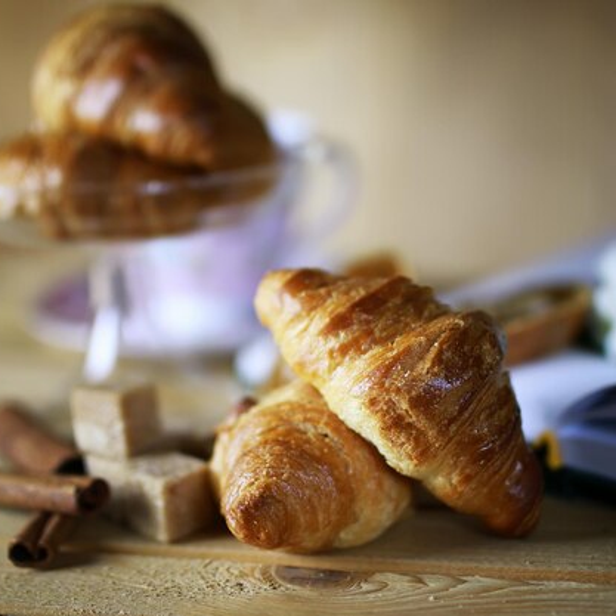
Q1. Estimate the distance that separates the glass footed bowl located at (124, 225) and the brown sugar cube located at (157, 494).
A) 15.5cm
B) 30.5cm
C) 60.1cm
A1. A

Q2. the baked croissant crust located at (412, 384) vs the glass footed bowl located at (124, 225), which is further away
A) the baked croissant crust
B) the glass footed bowl
A2. B

Q3. How far away from the viewer does the brown sugar cube located at (157, 494) sit?
A) 21.7cm
B) 45.7cm
A3. B

Q4. Measure how far the cinnamon stick located at (8, 486) and the baked croissant crust located at (412, 384) are from each other.
A) 14.4cm
B) 22.0cm
A4. A

Q5. What's the 3D distance the surface at (497, 452) to the surface at (495, 446) in cm?
A5. 0.2cm

Q6. Estimate depth: the cinnamon stick located at (8, 486).
A) 73.1cm
B) 48.3cm
C) 31.9cm
A6. B

Q7. What's the camera's distance to the surface at (495, 446)?
A) 43.8cm
B) 20.3cm
A7. A

